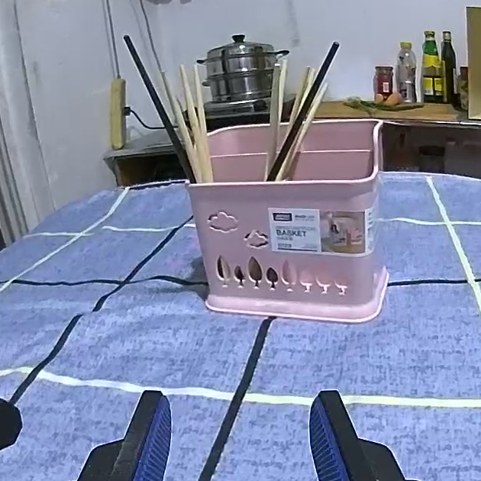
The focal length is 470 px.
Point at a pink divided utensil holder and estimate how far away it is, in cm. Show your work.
Location: (292, 248)
Edges: (195, 227), (375, 219)
Size in the image = √((375 − 195)² + (227 − 219)²) = 180 px
Physical size ≈ 14.0 cm
Distance = focal length × physical size / size in the image = 470 × 14.0 / 180 = 36.6 cm
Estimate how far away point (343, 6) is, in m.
1.43
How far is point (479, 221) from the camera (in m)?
0.49
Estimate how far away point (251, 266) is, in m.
0.37
